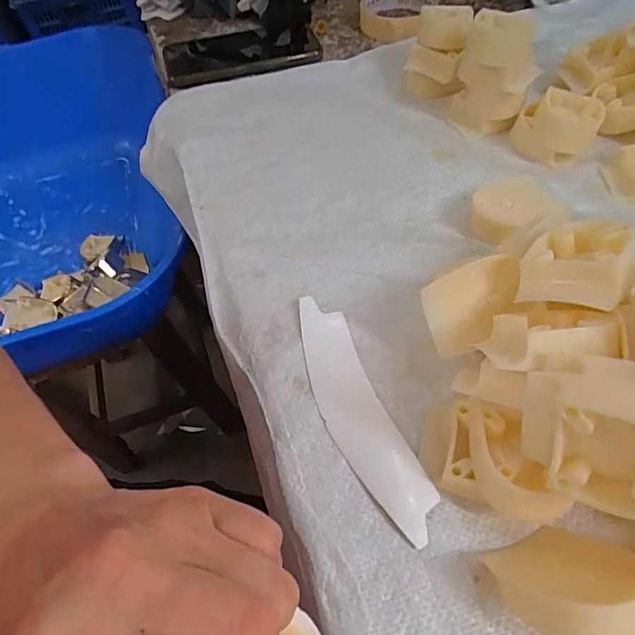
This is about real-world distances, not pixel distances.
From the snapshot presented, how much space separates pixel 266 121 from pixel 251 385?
28.0 centimetres

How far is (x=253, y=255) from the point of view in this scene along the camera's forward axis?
35.5 centimetres

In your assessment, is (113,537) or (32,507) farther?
(32,507)

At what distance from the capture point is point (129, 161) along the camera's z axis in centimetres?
81.7

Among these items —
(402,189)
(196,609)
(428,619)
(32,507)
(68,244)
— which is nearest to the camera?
(196,609)

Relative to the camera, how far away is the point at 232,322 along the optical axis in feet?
1.09

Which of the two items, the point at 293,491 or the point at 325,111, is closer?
the point at 293,491

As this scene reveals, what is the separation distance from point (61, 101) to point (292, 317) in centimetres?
73.0

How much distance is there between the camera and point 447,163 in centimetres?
40.3

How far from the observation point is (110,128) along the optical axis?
0.80 m

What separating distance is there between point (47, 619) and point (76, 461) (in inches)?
3.35

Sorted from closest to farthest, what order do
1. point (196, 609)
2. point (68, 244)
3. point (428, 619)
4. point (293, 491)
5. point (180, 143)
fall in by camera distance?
point (196, 609), point (428, 619), point (293, 491), point (180, 143), point (68, 244)

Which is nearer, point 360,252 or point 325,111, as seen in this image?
point 360,252

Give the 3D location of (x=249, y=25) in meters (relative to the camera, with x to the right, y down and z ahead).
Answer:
(-0.077, -0.331, 0.546)

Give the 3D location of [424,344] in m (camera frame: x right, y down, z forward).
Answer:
(0.067, 0.017, 0.299)

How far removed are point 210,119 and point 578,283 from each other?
361 mm

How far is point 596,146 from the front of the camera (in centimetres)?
40.2

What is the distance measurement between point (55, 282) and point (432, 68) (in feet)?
1.75

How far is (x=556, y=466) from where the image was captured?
191mm

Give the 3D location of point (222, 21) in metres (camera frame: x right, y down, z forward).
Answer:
(-0.112, -0.349, 0.568)

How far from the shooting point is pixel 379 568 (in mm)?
235

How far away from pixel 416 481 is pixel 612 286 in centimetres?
13.5

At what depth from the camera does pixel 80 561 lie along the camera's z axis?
0.13 metres
